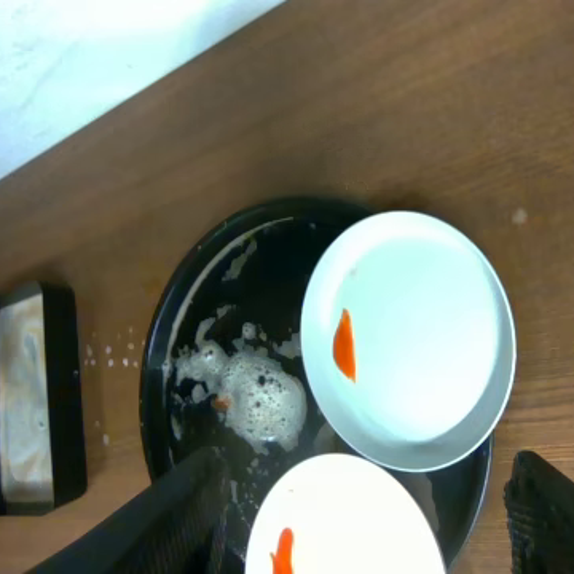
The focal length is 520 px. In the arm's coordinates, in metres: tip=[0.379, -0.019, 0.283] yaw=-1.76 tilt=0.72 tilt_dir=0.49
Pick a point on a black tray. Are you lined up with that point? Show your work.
Black tray: pixel (298, 224)
Spot straight below the gripper: (572, 380)
Offset right in the picture ≈ -0.223 m
Offset up in the picture ≈ 0.128 m
Picture right, in the arm's axes = (cos(yaw), sin(yaw)) = (cos(-1.76), sin(-1.76)) = (-0.188, -0.982)
Picture up, in the arm's axes = (-sin(yaw), cos(yaw)) = (0.982, -0.188)
Move = offset right × picture right + offset up × picture up = -0.223 × (-0.188, -0.982) + 0.128 × (0.982, -0.188) = (0.168, 0.195) m
Target = tip + move = (0.379, -0.019) + (0.168, 0.195) = (0.547, 0.176) m
Distance to move = √(0.168² + 0.195²) = 0.257 m
Lined up (within 0.02 m)? 0.257 ≥ 0.02, so no
